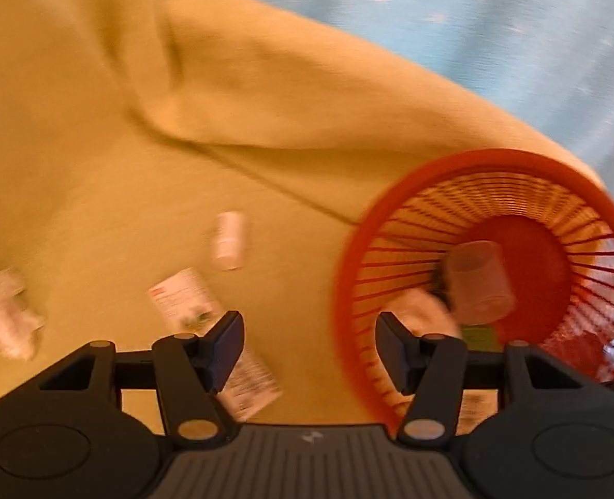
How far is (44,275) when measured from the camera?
0.28m

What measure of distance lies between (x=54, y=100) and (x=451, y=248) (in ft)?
1.23

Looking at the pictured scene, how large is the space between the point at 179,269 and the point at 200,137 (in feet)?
0.44

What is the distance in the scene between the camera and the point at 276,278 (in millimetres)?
354

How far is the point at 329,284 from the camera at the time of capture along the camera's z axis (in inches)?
14.48

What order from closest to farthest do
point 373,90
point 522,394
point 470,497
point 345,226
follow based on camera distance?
point 470,497
point 522,394
point 373,90
point 345,226

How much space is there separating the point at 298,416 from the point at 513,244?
0.842 feet

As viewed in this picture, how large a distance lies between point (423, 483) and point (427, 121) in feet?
0.99

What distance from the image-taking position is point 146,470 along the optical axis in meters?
0.05

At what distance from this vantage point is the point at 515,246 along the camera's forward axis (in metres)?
0.34

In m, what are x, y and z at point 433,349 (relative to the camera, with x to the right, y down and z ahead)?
(0.033, 0.027, 0.096)

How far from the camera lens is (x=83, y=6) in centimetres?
21.0

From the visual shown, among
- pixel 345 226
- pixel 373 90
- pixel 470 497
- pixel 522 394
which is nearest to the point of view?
pixel 470 497

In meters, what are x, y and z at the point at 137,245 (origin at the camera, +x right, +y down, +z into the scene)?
(-0.153, -0.003, 0.325)

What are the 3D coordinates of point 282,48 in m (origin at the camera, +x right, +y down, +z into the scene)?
(-0.021, -0.165, 0.287)

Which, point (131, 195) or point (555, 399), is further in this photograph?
point (131, 195)

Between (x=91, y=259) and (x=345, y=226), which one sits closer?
(x=91, y=259)

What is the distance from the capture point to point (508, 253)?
342 mm

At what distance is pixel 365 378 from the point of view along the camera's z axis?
258 mm

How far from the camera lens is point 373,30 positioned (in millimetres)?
373

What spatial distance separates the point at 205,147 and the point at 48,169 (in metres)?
0.18

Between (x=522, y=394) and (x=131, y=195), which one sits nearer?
(x=522, y=394)

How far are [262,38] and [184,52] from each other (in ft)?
0.26
